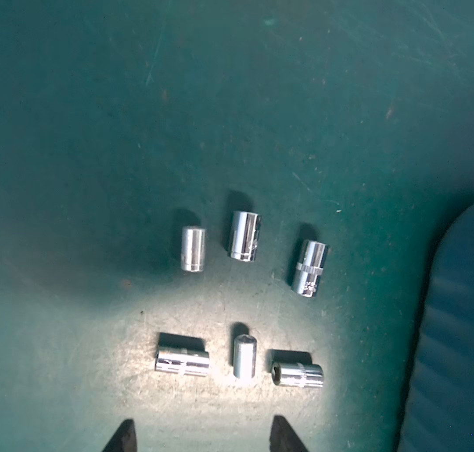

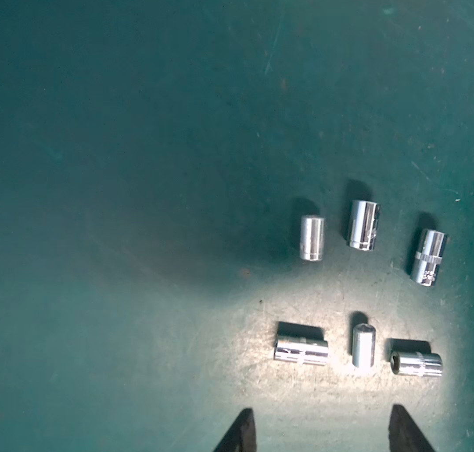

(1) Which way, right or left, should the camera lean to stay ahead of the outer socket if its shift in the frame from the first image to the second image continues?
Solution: right
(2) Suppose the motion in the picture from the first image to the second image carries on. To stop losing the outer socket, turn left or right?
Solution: right
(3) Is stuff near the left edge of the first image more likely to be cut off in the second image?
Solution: no
